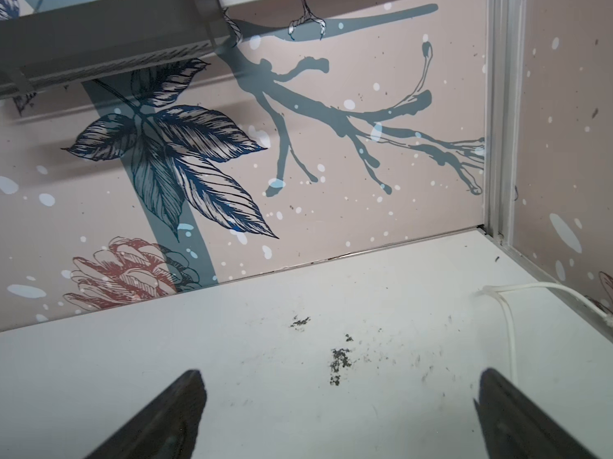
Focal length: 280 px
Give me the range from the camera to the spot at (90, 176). About 54.0 centimeters from the camera.
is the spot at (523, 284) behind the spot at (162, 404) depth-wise yes
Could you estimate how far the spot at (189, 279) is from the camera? Depth: 60.3 centimeters.
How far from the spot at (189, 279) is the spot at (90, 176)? It's about 24.1 centimeters.
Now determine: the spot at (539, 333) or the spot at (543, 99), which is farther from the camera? The spot at (543, 99), it's more distant.
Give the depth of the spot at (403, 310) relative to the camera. 36.6 centimeters or so.
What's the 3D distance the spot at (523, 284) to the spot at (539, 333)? approx 7.7 centimeters
